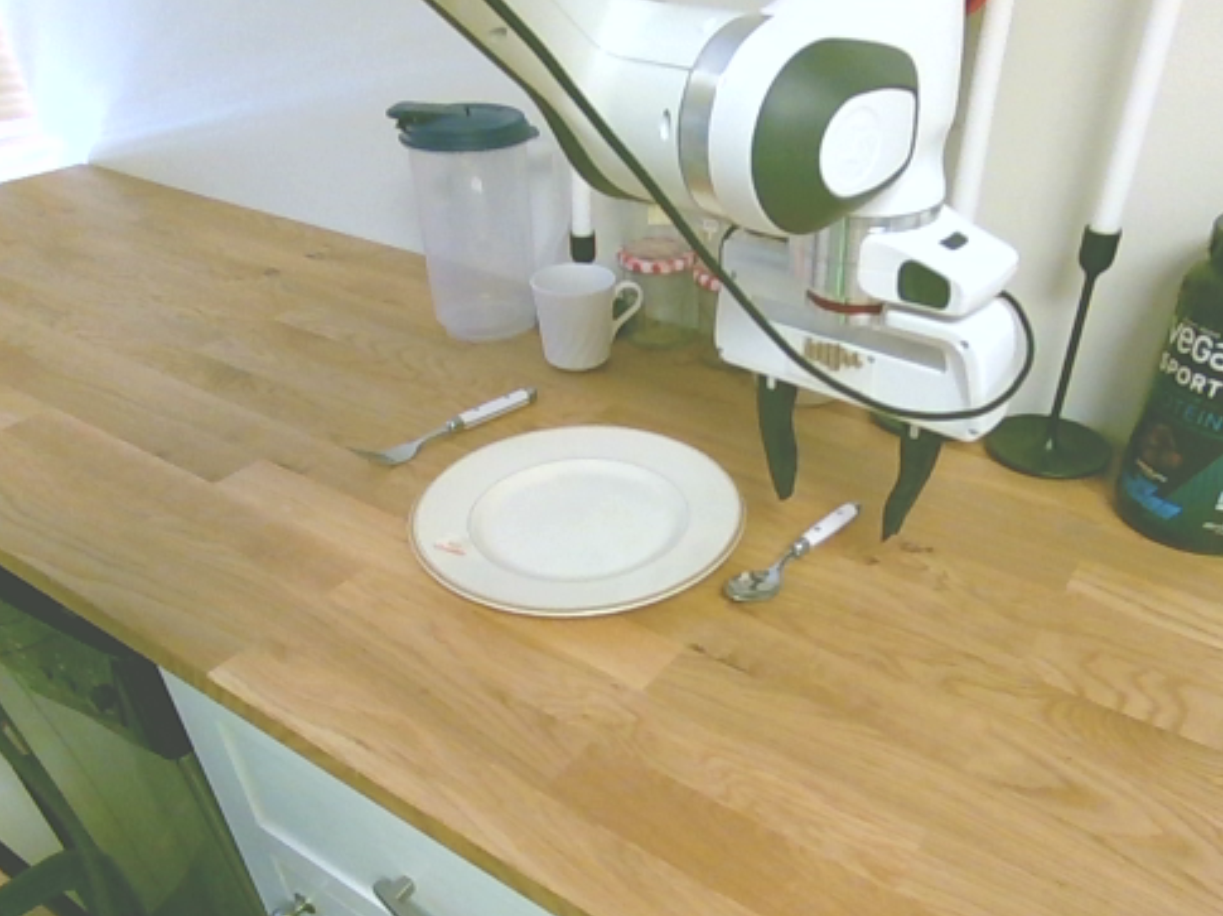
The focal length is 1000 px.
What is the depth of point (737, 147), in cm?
44.3
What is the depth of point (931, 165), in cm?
52.6
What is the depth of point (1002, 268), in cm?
53.6
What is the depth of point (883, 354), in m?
0.590
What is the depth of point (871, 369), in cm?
60.1
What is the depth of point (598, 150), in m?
0.506
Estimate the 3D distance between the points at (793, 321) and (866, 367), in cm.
5.6
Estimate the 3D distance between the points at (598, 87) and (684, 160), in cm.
6.2
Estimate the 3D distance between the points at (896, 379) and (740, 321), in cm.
11.6
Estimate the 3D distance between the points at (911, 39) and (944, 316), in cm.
13.7
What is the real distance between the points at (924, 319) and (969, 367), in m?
0.037
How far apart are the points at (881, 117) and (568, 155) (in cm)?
16.7
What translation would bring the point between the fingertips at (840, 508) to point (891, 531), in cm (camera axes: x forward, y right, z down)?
-3.5, 2.8, 1.8
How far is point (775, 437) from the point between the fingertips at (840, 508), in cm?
6.8
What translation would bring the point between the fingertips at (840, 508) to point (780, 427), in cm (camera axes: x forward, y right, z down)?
-1.8, -4.4, -5.4
